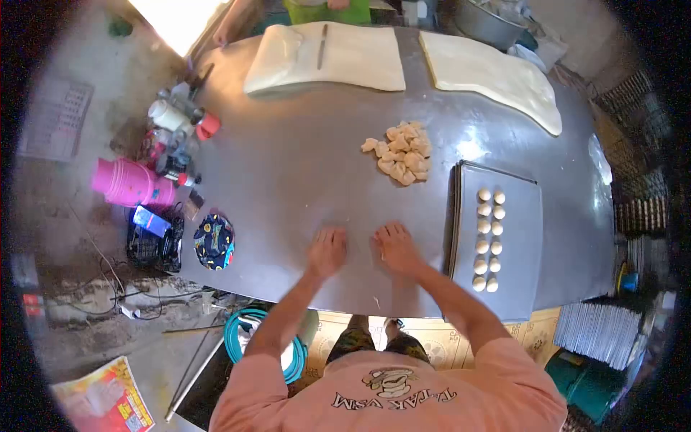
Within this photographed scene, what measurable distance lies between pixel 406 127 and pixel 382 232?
0.32 meters

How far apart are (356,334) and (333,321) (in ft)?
2.97

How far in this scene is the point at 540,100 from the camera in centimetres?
57.6

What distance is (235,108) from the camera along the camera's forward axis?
0.67 meters

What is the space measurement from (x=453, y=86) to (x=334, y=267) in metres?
0.77

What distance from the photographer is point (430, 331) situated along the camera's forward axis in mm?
1354

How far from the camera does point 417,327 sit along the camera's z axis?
4.440 feet

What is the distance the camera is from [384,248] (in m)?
0.57

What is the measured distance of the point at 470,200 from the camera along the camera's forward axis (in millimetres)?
559

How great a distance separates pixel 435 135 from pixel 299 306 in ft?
2.16

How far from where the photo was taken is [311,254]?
1.915ft

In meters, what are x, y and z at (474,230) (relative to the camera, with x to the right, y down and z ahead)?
(0.354, 0.017, 0.550)

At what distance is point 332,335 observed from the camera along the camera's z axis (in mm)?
1530

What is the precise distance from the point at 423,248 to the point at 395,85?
546 millimetres

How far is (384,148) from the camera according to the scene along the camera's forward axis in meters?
0.62

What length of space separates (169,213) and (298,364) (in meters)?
0.88

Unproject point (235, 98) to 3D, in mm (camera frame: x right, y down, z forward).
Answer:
(-443, -491, 671)

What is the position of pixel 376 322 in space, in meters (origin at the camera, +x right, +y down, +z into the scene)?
(0.190, 0.684, 1.422)
